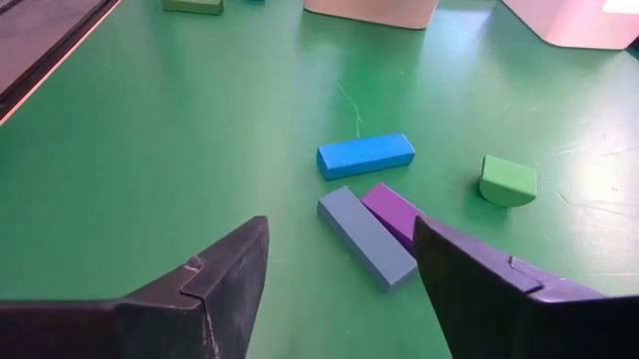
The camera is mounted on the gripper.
Question: Fingertips to the grey-blue bar seen at (371, 247): how far in inches? Reply in plain English.
Answer: 3.8 inches in a straight line.

Question: I want to know the distance between the gripper fingertips and the green block seen at (507, 179). Give it in inches. Reply in plain English.
Answer: About 7.1 inches straight-line.

Question: Tell the distance of the fingers tips to the blue block seen at (364, 156). Give it in inches. Reply in plain English.
Answer: 5.9 inches.

Question: Project the fingertip-to-purple bar seen at (396, 211) vector onto the approach axis: how long is it in inches? Reply in plain English.
Answer: Around 4.0 inches forward.

Question: To center the gripper on the purple bar seen at (396, 211), go left or right? Reply in plain English.
Answer: Confirmed: right.

